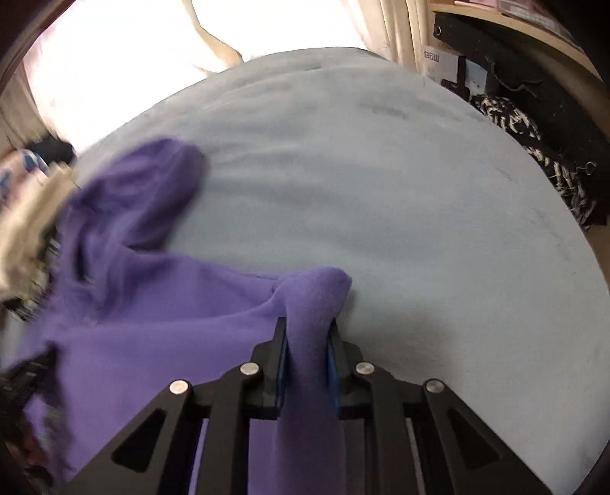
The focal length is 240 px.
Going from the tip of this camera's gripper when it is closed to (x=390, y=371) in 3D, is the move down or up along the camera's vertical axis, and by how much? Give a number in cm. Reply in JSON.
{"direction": "down", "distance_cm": 2.7}

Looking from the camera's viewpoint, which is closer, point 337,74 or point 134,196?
point 134,196

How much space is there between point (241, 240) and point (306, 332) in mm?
116

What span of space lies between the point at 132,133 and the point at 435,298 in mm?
829

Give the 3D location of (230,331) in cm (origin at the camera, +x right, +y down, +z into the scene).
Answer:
(-5.0, 4.6, 14.6)

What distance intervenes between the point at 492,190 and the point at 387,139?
0.13 metres

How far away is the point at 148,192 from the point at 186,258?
0.468ft

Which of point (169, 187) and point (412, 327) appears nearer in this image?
point (412, 327)

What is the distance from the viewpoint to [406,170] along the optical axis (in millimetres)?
201

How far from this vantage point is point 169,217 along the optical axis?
21.0 cm

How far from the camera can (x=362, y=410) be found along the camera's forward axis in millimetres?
67

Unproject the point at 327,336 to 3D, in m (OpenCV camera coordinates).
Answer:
(0.010, 0.036, 0.109)

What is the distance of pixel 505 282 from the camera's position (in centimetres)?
12.9

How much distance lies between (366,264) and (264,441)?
136mm

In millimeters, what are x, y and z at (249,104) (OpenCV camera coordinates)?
(-104, -293, 350)

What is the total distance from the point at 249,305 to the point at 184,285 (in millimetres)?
65

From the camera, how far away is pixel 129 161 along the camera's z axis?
25.4cm

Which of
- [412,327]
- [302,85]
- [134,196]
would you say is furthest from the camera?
[302,85]

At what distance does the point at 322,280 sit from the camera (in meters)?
0.12

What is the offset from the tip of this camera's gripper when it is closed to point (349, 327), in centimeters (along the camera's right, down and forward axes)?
(2.6, 0.3, 1.0)

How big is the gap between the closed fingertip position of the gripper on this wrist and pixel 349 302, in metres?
0.04

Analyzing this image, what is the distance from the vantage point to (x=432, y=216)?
0.558 ft

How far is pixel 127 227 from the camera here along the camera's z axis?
0.597 feet

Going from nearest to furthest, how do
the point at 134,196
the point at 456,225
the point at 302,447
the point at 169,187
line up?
the point at 302,447 → the point at 456,225 → the point at 169,187 → the point at 134,196

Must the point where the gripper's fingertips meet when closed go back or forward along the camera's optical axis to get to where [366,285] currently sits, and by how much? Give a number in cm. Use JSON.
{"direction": "forward", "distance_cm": 2.4}

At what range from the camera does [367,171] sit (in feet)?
0.68
